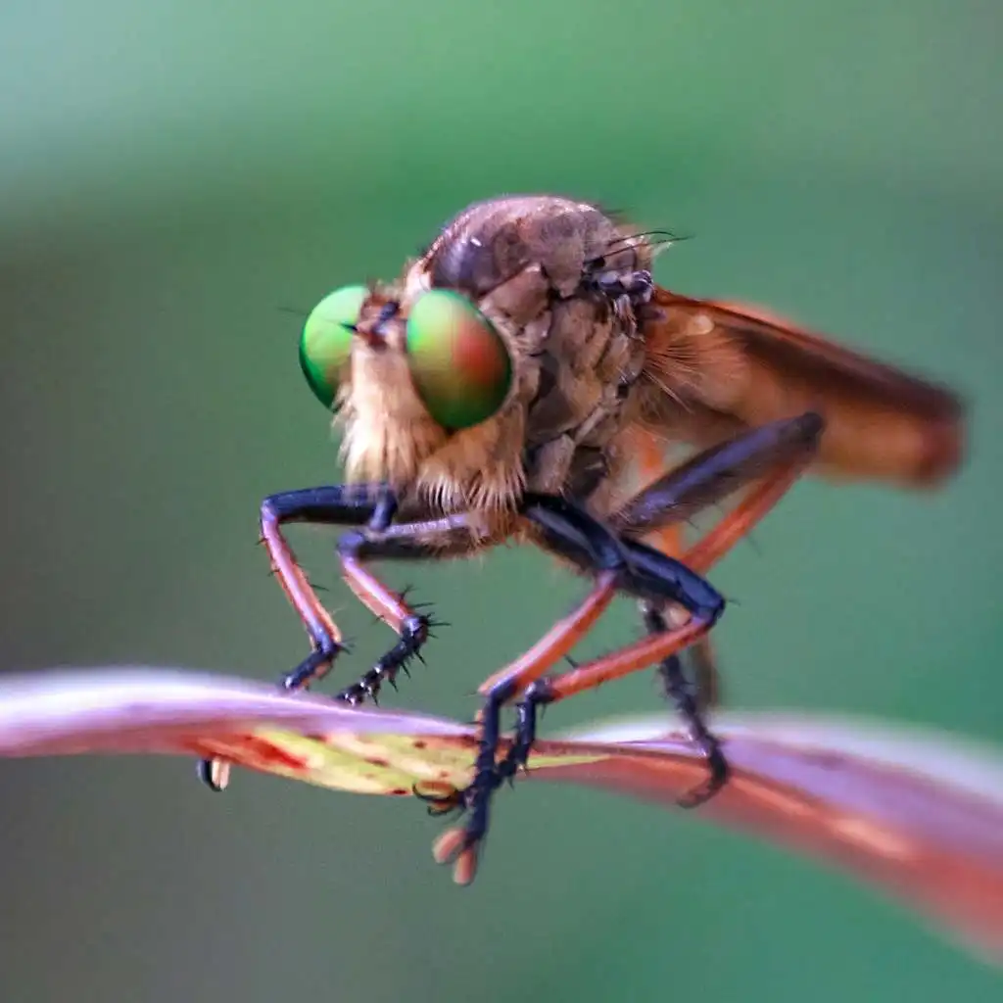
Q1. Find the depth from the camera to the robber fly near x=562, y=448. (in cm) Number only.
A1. 2.8

